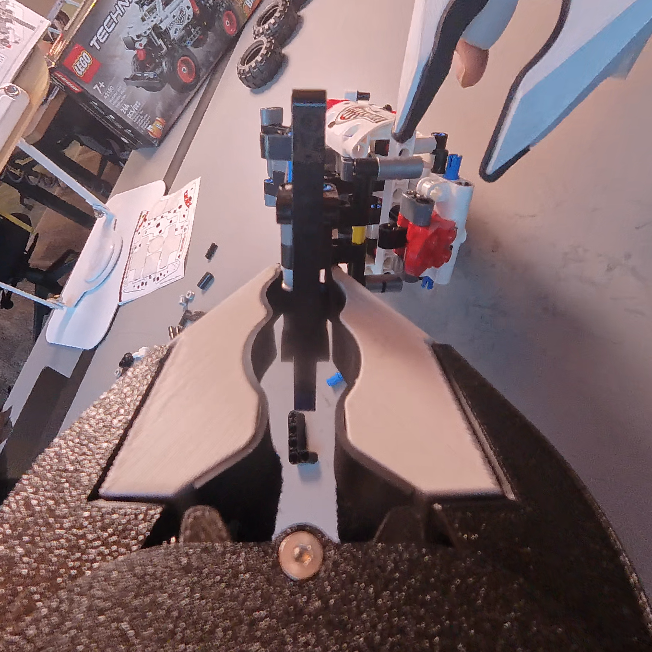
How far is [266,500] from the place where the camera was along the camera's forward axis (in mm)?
226

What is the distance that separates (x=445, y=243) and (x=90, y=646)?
13.9 centimetres

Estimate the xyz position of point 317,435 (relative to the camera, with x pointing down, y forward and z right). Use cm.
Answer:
(6.5, 23.2, -0.6)

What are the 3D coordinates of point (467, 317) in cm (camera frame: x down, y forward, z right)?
(-0.5, 20.8, 7.4)

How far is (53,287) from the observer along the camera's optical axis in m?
2.08

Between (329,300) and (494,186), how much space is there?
15.9 cm

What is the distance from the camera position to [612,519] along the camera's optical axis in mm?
152

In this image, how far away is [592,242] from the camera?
7.41 inches

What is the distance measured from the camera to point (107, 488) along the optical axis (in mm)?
64

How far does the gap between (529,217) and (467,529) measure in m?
0.19

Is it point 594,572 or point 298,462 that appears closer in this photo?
point 594,572

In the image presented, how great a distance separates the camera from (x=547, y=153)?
216 mm

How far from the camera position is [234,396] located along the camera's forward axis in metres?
0.08

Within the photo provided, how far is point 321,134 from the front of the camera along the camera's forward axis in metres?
0.10

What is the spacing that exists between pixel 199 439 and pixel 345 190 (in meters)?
0.10

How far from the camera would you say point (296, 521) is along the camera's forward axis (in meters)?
0.22

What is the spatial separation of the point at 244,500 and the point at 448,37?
15.1cm

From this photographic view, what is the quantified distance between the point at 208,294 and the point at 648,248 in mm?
300

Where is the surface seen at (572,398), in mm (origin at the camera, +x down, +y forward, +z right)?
(31, 171, 105)
